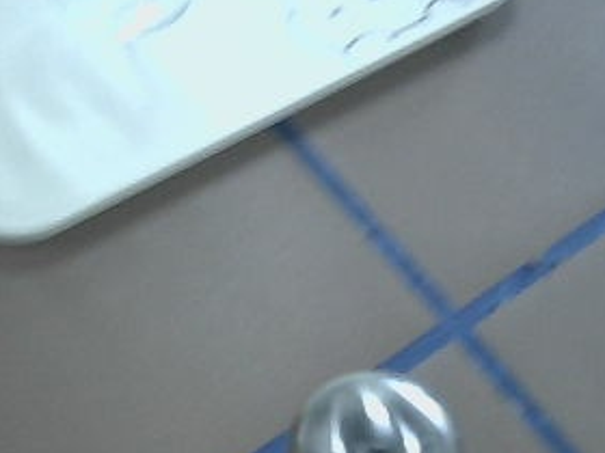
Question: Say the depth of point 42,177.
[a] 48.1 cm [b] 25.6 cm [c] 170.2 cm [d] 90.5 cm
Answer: [a]

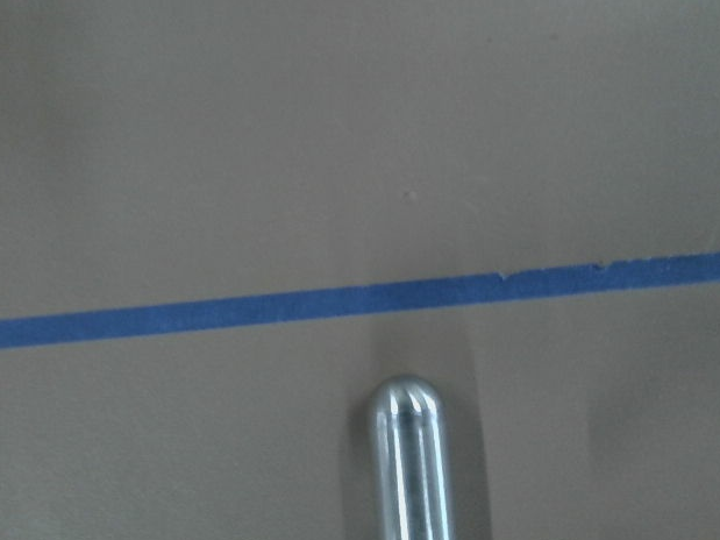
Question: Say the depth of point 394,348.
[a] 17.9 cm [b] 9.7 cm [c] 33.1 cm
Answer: [a]

